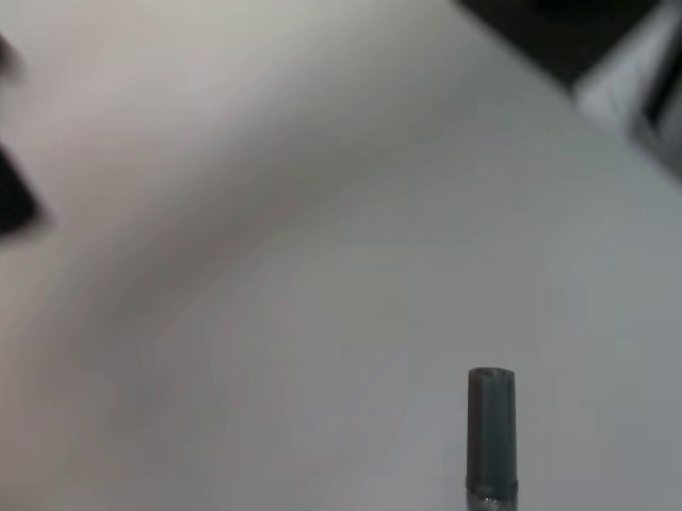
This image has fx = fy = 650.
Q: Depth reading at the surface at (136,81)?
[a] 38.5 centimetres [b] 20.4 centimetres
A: a
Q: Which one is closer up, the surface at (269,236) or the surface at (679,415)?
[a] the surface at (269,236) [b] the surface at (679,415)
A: b
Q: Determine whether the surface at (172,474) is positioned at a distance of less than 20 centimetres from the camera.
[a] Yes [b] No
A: b
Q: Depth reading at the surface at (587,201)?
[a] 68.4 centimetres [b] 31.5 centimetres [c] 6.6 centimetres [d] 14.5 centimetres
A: b
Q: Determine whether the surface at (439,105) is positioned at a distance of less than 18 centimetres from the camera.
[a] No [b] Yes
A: a
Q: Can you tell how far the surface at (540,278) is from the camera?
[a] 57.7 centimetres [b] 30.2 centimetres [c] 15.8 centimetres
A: b
